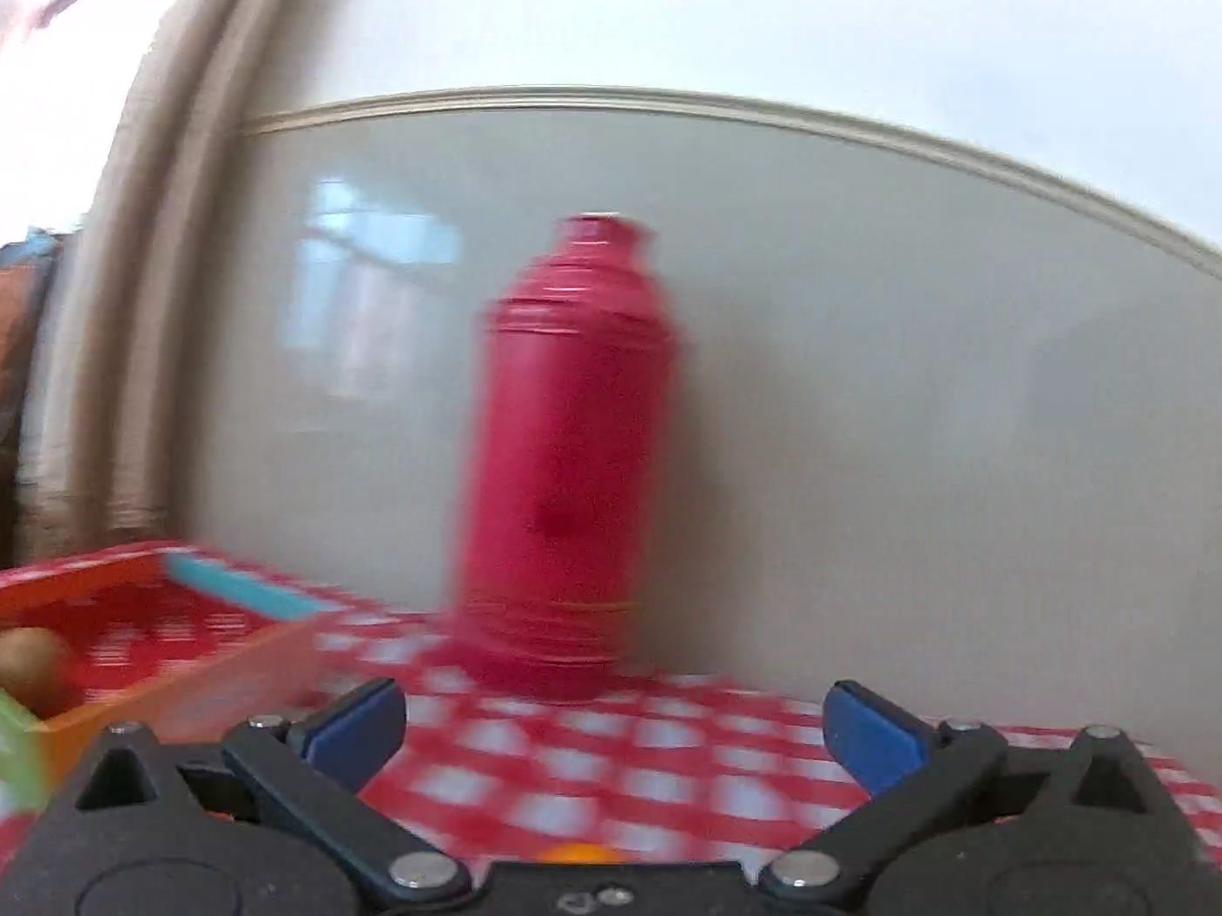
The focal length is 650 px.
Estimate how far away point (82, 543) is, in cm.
56.9
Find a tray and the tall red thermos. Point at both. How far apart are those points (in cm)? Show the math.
Tray: pixel (200, 688), depth ≈ 26.9 cm
Tall red thermos: pixel (567, 464), depth ≈ 42.2 cm
Gap in the image plane ≈ 21.4 cm
Depth gap = 42.2 - 26.9 = 15.3 cm
Distance = √(gap in the image plane² + depth gap²) = √(21.4² + 15.3²) = 26.3 cm
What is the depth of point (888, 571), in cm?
54.7
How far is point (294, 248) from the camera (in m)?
0.629
